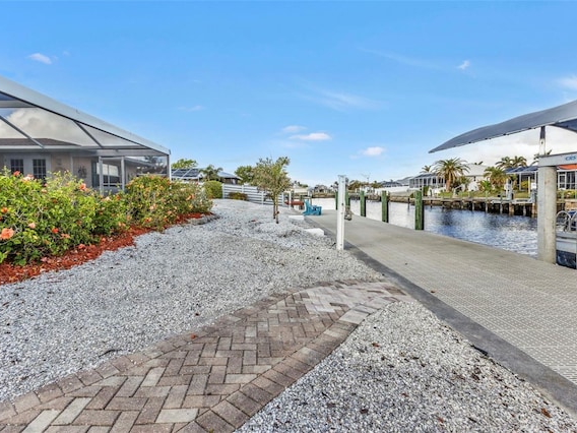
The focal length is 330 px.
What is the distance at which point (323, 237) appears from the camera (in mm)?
9744

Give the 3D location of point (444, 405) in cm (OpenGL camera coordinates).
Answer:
(95, -115, -202)

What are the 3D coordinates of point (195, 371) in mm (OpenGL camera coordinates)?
(-654, -1089, -2300)

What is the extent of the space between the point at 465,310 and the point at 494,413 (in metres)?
2.05

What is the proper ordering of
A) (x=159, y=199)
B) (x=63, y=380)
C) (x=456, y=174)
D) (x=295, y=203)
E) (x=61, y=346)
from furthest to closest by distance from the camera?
(x=456, y=174) → (x=295, y=203) → (x=159, y=199) → (x=61, y=346) → (x=63, y=380)

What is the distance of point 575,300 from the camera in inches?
165

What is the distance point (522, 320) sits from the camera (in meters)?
3.52

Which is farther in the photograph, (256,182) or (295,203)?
(295,203)

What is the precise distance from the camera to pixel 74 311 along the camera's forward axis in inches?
129

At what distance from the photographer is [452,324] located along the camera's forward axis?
3.41m

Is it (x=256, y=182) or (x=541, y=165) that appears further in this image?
(x=256, y=182)

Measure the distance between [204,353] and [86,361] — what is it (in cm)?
85

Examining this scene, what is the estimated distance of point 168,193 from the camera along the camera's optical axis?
944cm

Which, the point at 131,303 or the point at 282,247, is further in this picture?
the point at 282,247

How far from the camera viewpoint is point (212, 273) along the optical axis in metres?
4.86

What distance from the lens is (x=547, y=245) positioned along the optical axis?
6420 millimetres

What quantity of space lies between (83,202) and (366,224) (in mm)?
11681

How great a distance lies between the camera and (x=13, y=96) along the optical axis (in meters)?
5.83

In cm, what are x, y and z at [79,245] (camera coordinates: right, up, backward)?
(-353, -49, -550)

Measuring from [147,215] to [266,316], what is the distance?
19.2ft

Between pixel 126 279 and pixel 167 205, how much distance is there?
5249 millimetres

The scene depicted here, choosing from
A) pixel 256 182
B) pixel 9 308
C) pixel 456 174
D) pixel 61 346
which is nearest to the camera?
pixel 61 346

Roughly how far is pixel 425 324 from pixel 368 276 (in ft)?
6.45
